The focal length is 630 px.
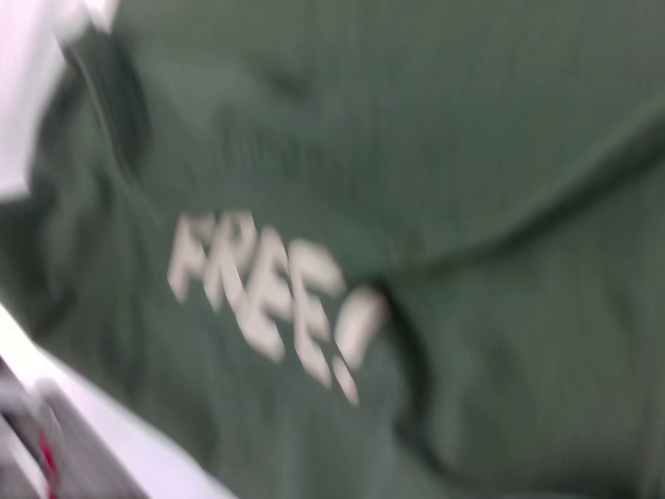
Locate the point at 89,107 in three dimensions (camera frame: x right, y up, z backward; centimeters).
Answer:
(-19.5, 11.3, -49.8)

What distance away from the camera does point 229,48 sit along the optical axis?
386mm

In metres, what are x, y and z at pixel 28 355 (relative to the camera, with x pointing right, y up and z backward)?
(-0.258, -0.086, -0.530)

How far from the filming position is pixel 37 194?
0.539 metres

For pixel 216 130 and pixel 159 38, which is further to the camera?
pixel 159 38

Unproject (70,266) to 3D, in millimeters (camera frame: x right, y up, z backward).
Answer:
(-205, -11, -486)

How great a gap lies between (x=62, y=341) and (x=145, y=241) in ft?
0.383

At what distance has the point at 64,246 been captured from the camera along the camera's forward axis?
490 mm

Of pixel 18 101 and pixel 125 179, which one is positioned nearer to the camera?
pixel 125 179

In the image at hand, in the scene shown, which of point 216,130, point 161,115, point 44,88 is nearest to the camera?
point 216,130

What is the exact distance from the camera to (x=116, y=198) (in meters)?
0.451

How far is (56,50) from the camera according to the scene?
575 millimetres

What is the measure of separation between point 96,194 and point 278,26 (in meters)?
0.202

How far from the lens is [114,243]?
45.1 cm

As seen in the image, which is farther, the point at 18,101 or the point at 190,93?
the point at 18,101

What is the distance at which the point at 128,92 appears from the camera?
465mm

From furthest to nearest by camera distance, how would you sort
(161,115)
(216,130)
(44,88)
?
1. (44,88)
2. (161,115)
3. (216,130)

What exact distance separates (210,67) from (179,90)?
3.6 cm

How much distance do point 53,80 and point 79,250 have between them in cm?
18.6

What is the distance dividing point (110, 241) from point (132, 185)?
0.154 feet

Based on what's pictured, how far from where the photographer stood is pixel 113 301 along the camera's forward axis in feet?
1.458

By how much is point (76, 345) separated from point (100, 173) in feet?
0.417

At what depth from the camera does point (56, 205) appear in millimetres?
512
